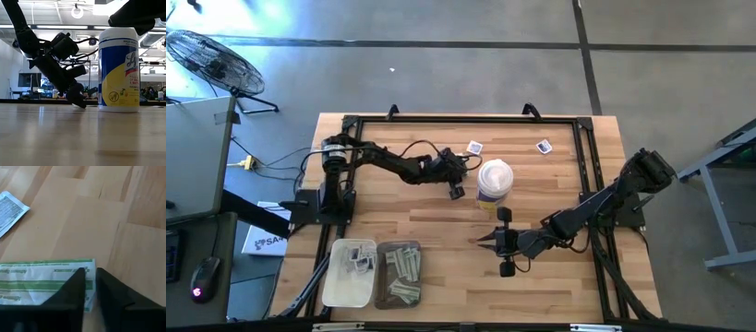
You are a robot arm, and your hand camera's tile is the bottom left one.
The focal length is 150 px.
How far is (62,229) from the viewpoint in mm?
142

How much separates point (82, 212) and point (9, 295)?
0.320 ft

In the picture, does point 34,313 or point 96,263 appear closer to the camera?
point 34,313

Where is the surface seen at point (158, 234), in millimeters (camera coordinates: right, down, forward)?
(62, -12, 125)

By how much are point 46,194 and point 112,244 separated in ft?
0.310

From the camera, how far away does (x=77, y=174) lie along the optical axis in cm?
17.1

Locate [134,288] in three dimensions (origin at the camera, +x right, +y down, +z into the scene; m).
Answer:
(0.038, 0.029, 0.110)

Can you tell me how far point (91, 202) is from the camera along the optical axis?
15.0 centimetres

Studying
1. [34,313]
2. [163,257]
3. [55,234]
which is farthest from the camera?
[55,234]

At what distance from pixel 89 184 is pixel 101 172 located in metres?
0.021

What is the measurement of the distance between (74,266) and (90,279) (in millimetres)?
17

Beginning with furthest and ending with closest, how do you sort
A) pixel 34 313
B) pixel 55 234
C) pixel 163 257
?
pixel 55 234 → pixel 163 257 → pixel 34 313

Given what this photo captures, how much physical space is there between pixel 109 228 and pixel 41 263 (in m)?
0.067

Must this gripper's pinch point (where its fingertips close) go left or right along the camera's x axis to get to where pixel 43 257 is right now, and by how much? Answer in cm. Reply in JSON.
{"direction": "left", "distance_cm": 4.2}

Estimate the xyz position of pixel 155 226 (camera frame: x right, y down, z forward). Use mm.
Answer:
(61, -19, 128)

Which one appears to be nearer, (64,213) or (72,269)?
(72,269)

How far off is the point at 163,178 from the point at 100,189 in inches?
2.43

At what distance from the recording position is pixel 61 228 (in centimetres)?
14.3

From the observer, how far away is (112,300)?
0.238 feet

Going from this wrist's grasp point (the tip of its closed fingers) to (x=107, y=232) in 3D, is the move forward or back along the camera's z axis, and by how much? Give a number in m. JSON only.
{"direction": "forward", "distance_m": 0.023}

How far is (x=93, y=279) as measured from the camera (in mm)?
114

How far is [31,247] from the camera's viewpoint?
0.454 ft

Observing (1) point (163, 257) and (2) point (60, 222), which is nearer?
(1) point (163, 257)

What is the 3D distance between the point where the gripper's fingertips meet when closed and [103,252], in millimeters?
25

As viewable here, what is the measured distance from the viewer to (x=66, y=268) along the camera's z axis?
12.2cm

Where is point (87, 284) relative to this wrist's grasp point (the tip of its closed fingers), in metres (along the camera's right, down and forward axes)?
(-0.004, 0.007, 0.003)

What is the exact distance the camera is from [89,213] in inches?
5.68
